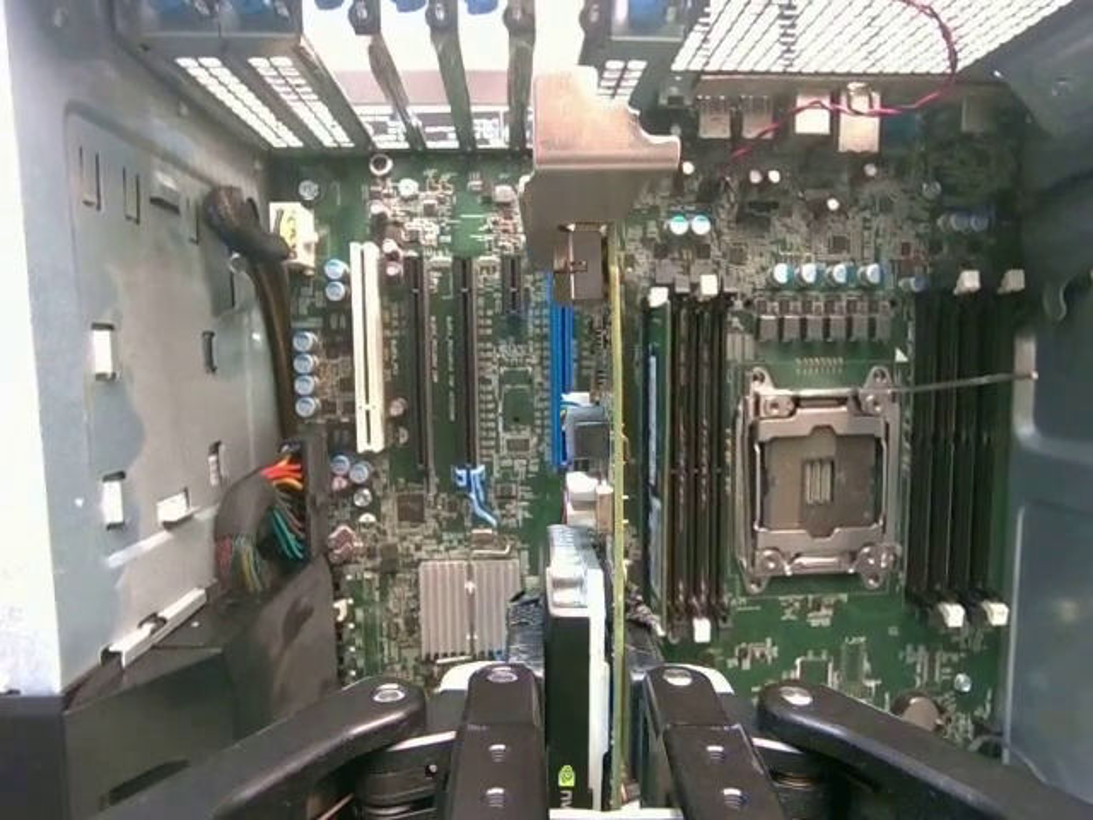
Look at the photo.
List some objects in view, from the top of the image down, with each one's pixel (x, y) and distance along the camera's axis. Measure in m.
white PCI slot: [364, 257]; 0.275 m
black RAM slot: [511, 275]; 0.282 m
black RAM slot: [417, 308]; 0.281 m
black RAM slot: [926, 313]; 0.298 m
black RAM slot: [702, 347]; 0.292 m
blue PCIe slot: [561, 363]; 0.286 m
black RAM slot: [465, 410]; 0.291 m
black RAM slot: [646, 467]; 0.297 m
green computer motherboard: [794, 508]; 0.302 m
black RAM slot: [680, 511]; 0.300 m
multicolored wire bundle: [258, 520]; 0.229 m
black RAM slot: [718, 544]; 0.301 m

